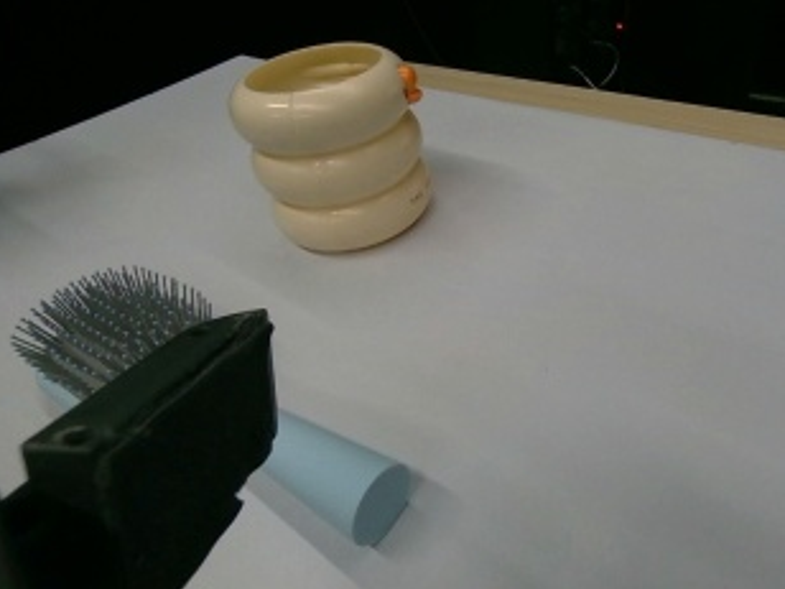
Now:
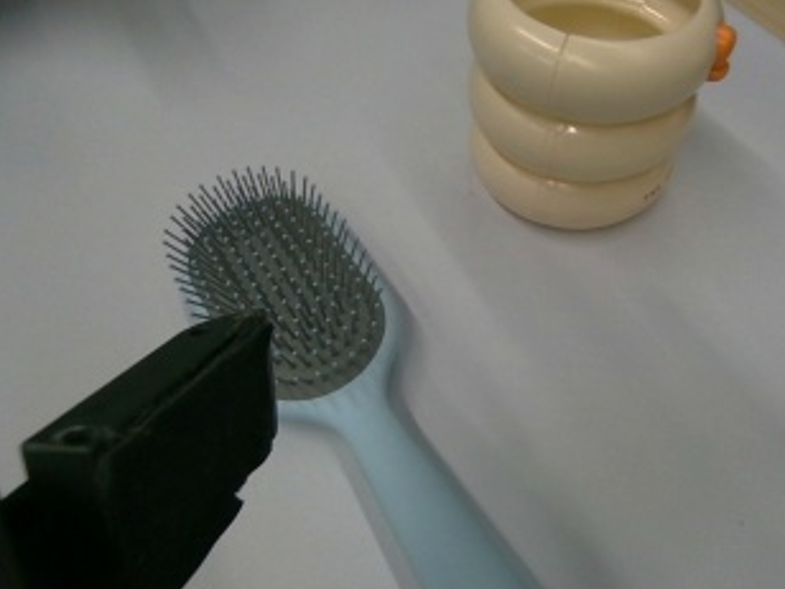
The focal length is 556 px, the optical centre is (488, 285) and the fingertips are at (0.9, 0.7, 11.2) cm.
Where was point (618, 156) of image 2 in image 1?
[374, 170]
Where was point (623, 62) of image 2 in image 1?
[336, 97]
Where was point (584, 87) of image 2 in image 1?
[318, 123]
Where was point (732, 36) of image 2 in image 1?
[412, 72]
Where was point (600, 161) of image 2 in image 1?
[363, 178]
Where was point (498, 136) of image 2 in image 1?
[281, 191]
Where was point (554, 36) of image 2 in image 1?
[282, 99]
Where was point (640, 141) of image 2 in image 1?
[386, 153]
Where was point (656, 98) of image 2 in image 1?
[375, 115]
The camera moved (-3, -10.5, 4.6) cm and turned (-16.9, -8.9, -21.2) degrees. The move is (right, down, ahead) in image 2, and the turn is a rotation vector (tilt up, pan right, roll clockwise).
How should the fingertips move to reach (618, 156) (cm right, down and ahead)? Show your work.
Match in image 1: (374, 170)
Lens distortion: small
Without the rotation = (374, 170) rotated by (16.9, 8.9, 21.2) degrees = (539, -34)
Shift in y = -34 - 156 = -190 px
Pixels from centre = -34 - 285 = -319 px
Depth = (focal length × move down - pixels from centre × move ahead) / shift = (556 × (-10.5) - (-319) × 4.6) / (-190) = (-5838 - (-1467.4)) / (-190) = -4370.6 / (-190) = 23.0 cm
Right of the camera = (x - centre x) × depth / focal length = (618 - 488) × 23.0 / 556 = 5.4 cm
Down from the camera = (y - centre y) × depth / focal length = (156 - 285) × 23.0 / 556 = -5.3 cm
From the fingertips = (right, down, depth) - fingertips = (5.4, -5.3, 23.0) - (0.9, 0.7, 11.2) = (4.5, -6.0, 11.8) cm
Is that point where the fingertips would close? no
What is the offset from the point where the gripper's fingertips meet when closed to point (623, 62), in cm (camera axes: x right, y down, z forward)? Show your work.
Match in image 1: (336, 97)
Lens distortion: small
Without the rotation = (336, 97) rotated by (16.9, 8.9, 21.2) degrees = (528, -138)
Shift in y = -138 - 62 = -200 px
Pixels from centre = -138 - 285 = -423 px
Depth = (focal length × move down - pixels from centre × move ahead) / shift = (556 × (-10.5) - (-423) × 4.6) / (-200) = (-5838 - (-1945.8)) / (-200) = -3892.2 / (-200) = 19.5 cm
Right of the camera = (x - centre x) × depth / focal length = (623 - 488) × 19.5 / 556 = 4.7 cm
Down from the camera = (y - centre y) × depth / focal length = (62 - 285) × 19.5 / 556 = -7.8 cm
From the fingertips = (right, down, depth) - fingertips = (4.7, -7.8, 19.5) - (0.9, 0.7, 11.2) = (3.8, -8.5, 8.3) cm
Is that point where the fingertips would close? no
